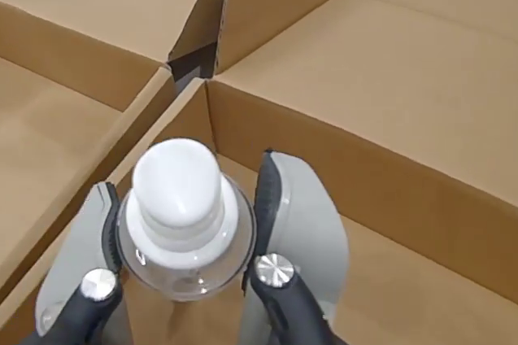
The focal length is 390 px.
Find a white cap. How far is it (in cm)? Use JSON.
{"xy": [183, 211], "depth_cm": 8.5}
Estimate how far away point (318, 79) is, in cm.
21.8
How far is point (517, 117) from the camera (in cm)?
20.3
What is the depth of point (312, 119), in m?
0.19
